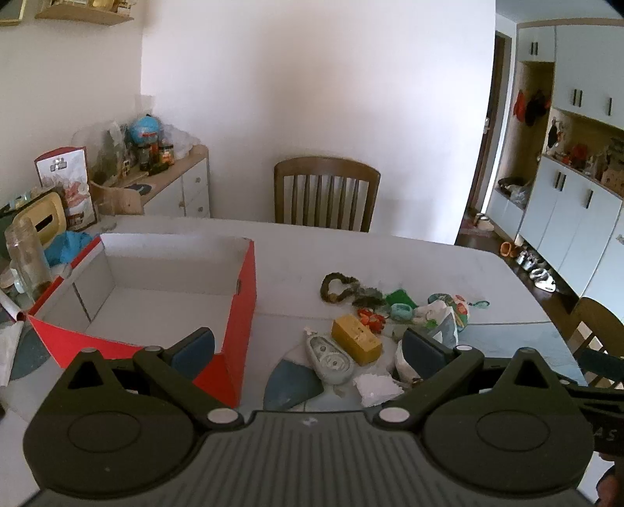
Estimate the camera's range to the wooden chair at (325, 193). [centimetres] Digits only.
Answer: 126.3
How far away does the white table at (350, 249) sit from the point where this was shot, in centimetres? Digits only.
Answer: 61.7
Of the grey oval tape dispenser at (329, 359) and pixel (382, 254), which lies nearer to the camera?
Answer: grey oval tape dispenser at (329, 359)
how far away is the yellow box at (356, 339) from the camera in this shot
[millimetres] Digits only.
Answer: 369
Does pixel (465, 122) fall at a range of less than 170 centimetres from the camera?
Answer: Yes
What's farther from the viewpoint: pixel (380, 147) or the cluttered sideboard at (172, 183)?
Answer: pixel (380, 147)
